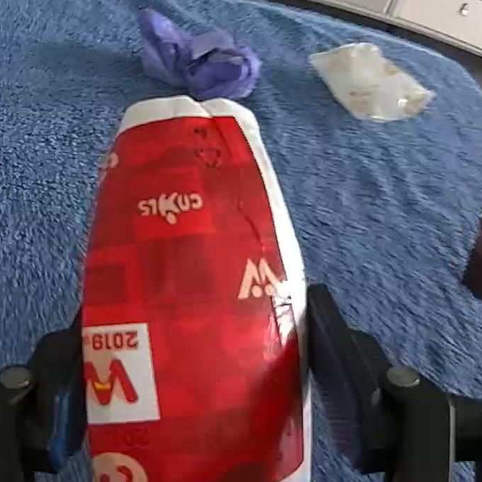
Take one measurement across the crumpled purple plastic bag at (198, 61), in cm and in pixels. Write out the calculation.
True size ≈ 8.2 cm
Edges: (143, 43), (257, 81)
Size in the image = √((257 - 143)² + (81 - 43)²) = 120 px
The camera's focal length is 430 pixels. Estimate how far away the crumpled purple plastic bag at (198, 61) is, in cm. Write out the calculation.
Depth = focal length · true size / size in the image = 430 · 8.2 / 120 = 29.4 cm
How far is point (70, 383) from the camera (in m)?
0.076
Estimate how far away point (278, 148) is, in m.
0.270
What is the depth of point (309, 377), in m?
0.094
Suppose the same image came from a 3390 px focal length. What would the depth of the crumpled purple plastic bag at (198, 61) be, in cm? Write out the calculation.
Depth = focal length · true size / size in the image = 3390 · 8.2 / 120 = 231.6 cm
